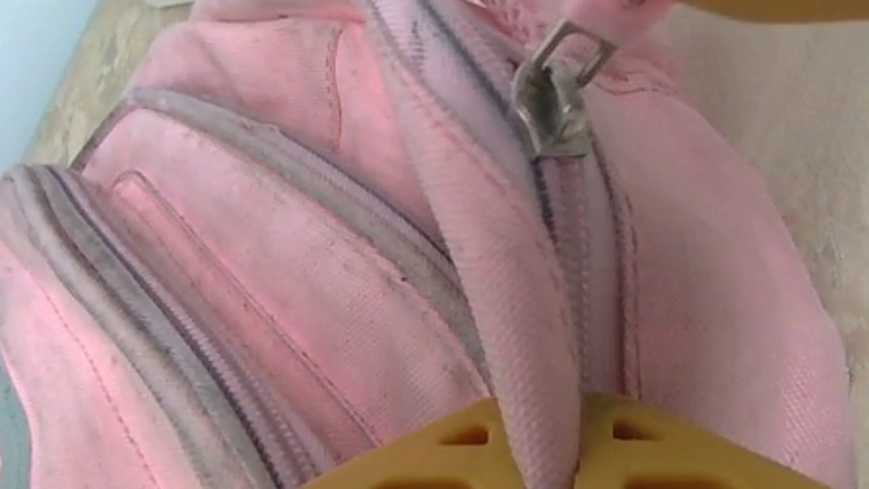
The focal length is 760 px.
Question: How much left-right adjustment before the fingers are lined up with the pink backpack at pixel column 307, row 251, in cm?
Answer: 5 centimeters to the left

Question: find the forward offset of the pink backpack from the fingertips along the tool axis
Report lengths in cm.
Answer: ~5 centimeters

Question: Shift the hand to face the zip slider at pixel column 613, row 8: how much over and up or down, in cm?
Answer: 1 centimeter to the right and 5 centimeters up

